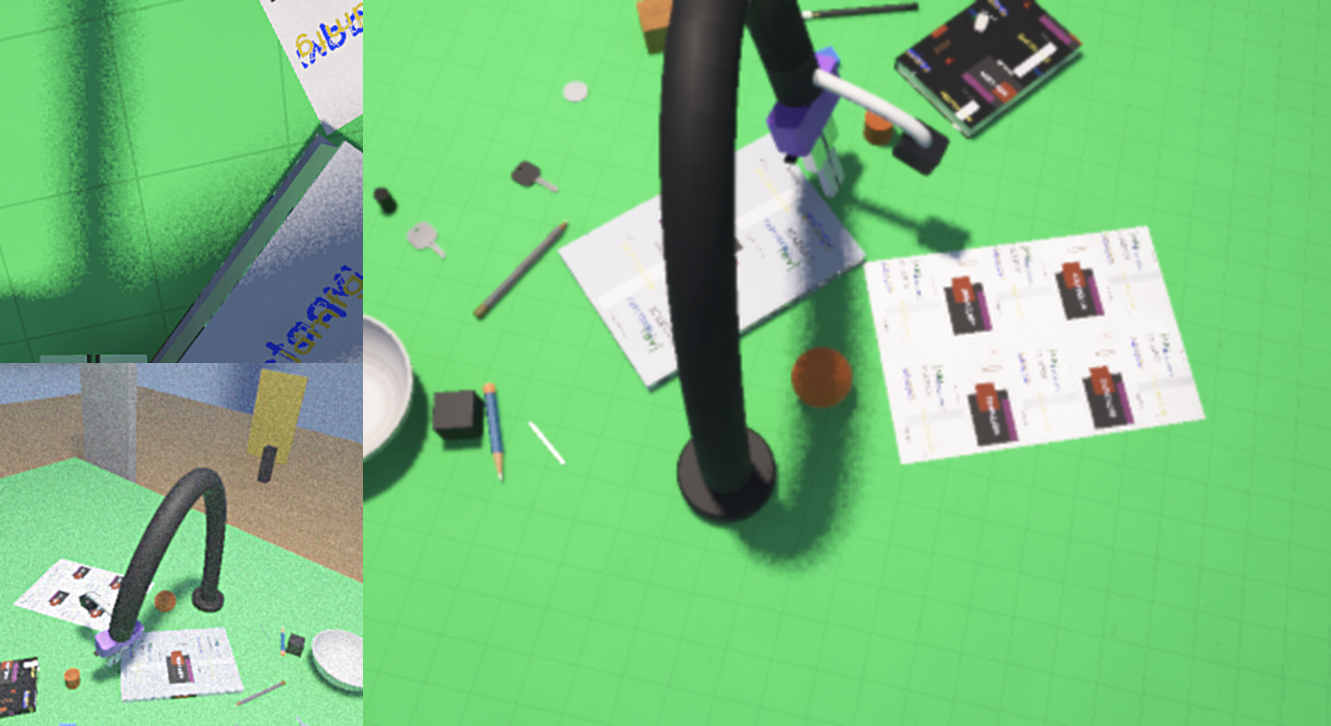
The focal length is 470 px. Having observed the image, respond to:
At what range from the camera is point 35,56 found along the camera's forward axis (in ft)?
0.366

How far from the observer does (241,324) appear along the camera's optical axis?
12.4 cm

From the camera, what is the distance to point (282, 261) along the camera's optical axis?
0.122 meters

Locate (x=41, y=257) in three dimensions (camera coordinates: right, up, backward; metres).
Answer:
(-0.038, -0.021, -0.123)

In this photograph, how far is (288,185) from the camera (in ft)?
0.430

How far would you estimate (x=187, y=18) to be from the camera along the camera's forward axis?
4.61 inches

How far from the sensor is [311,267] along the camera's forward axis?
0.405 feet

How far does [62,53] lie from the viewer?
0.113 metres

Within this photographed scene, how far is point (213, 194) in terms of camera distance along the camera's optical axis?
12.9 centimetres

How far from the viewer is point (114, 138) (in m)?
0.120
